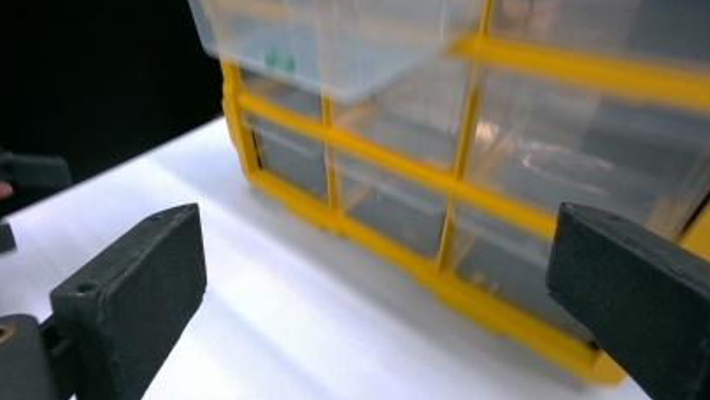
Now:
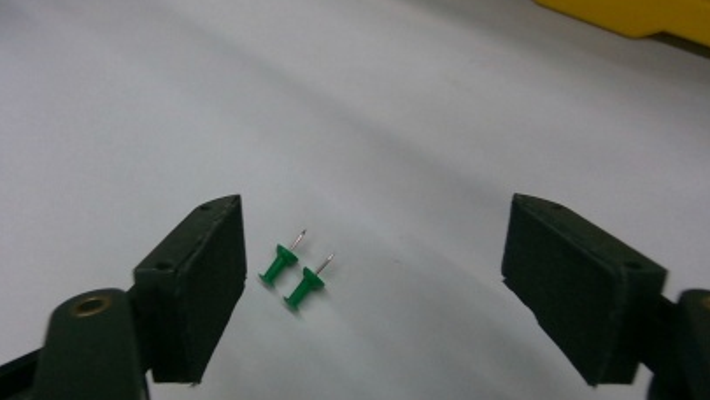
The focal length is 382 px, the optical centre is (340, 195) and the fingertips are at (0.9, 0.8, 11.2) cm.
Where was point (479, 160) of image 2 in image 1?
out of view
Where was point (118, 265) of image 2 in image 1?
out of view
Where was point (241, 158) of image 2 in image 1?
out of view
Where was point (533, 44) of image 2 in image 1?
[436, 335]
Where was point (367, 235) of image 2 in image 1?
out of view
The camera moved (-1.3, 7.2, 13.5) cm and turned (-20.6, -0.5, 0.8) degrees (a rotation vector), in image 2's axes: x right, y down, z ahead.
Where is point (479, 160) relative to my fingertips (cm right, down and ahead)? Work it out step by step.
Same point in image 1: out of view, so can't triangulate
Depth by eye ≈ 14.8 cm
Right of the camera = (x - centre x) · depth / focal length = (479 - 340) · 14.8 / 382 = 5.4 cm
Down from the camera = (y - centre y) · depth / focal length = (160 - 195) · 14.8 / 382 = -1.4 cm
From the fingertips = (right, down, depth) - fingertips = (5.4, -1.4, 14.8) - (0.9, 0.8, 11.2) = (4.5, -2.2, 3.6) cm
Between the fingers? no
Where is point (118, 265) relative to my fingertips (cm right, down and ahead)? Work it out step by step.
Same point in image 1: out of view, so can't triangulate
Depth by eye ≈ 13.5 cm
Right of the camera = (x - centre x) · depth / focal length = (118 - 340) · 13.5 / 382 = -7.8 cm
Down from the camera = (y - centre y) · depth / focal length = (265 - 195) · 13.5 / 382 = 2.5 cm
From the fingertips = (right, down, depth) - fingertips = (-7.8, 2.5, 13.5) - (0.9, 0.8, 11.2) = (-8.7, 1.7, 2.3) cm
Between the fingers? no
